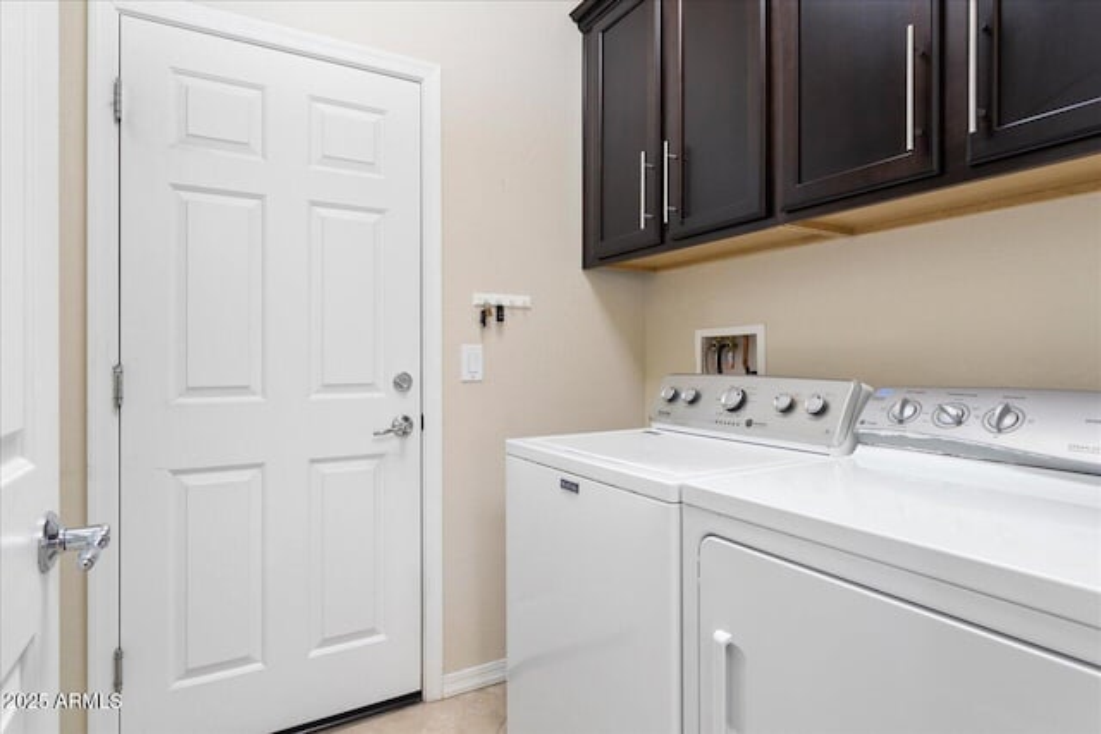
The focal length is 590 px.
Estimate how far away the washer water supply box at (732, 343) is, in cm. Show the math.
Edges: (693, 349), (765, 349)
Real size ≈ 24.3 cm
Apparent size = 765 - 693 = 72 px
Depth = focal length × real size / apparent size = 590 × 24.3 / 72 = 199.1 cm
